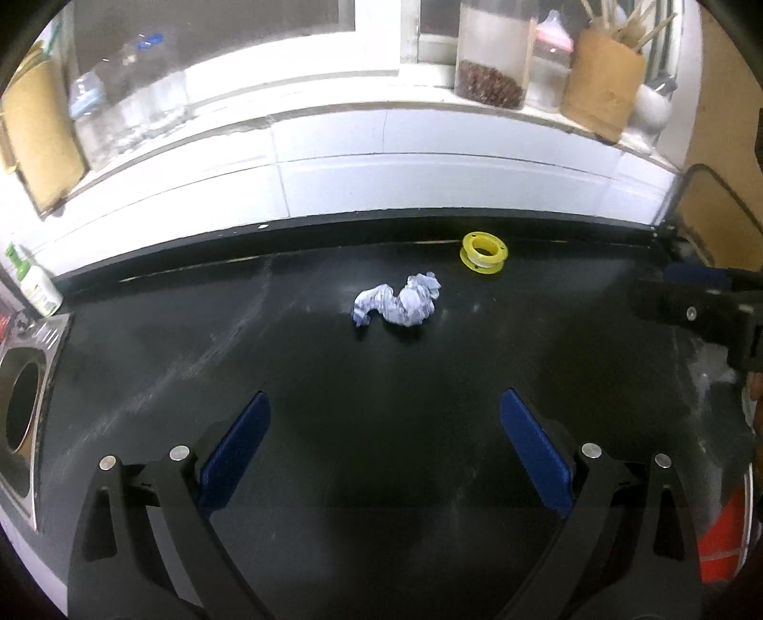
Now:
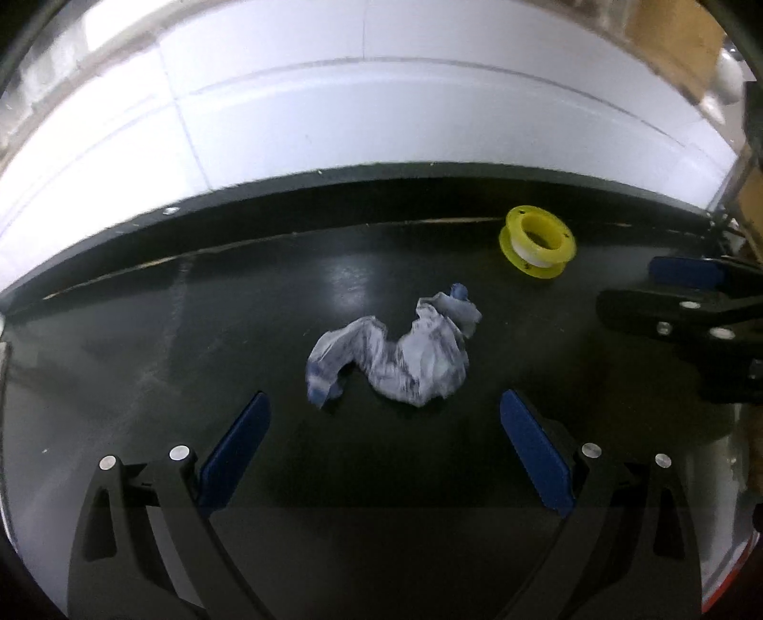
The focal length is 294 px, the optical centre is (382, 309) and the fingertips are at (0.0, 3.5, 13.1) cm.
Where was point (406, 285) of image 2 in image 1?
[404, 276]
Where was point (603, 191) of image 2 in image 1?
[539, 218]
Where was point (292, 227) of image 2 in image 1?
[338, 243]
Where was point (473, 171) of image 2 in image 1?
[445, 212]
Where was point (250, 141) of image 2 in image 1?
[319, 192]
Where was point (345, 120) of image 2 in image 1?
[372, 185]
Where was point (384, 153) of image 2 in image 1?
[393, 203]
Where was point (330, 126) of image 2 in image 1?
[364, 188]
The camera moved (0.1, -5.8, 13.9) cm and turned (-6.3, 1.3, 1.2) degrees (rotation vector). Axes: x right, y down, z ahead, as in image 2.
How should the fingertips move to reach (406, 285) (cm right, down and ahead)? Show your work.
Match in image 1: (404, 276)
Lens distortion: small
Corrected for the turn = (404, 276) rotated by (6.3, -1.3, -1.2) degrees = (397, 242)
Disparity in y = 242 - 285 = -43 px
Pixels from centre = 242 - 309 = -67 px
Depth = (focal length × move down - pixels from centre × move ahead) / disparity = (294 × (-5.8) - (-67) × 13.9) / (-43) = (-1705.2 - (-931.3)) / (-43) = -773.9 / (-43) = 18.0 cm
Right of the camera = (x - centre x) × depth / focal length = (406 - 382) × 18.0 / 294 = 1.5 cm
Down from the camera = (y - centre y) × depth / focal length = (285 - 309) × 18.0 / 294 = -1.5 cm
From the fingertips = (right, down, depth) - fingertips = (1.5, -1.5, 18.0) - (0.0, 3.5, 13.1) = (1.5, -5.0, 4.9) cm
Would closing now pinch that exact spot? no
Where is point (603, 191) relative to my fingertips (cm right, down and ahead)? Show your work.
Match in image 1: (539, 218)
Lens distortion: too large to triangulate
Depth by eye ≈ 18.8 cm
Right of the camera ≈ 19.5 cm
Down from the camera ≈ -10.4 cm
From the fingertips = (right, down, depth) - fingertips = (19.5, -10.4, 18.8) - (0.0, 3.5, 13.1) = (19.5, -13.9, 5.7) cm
Would closing now pinch that exact spot? no
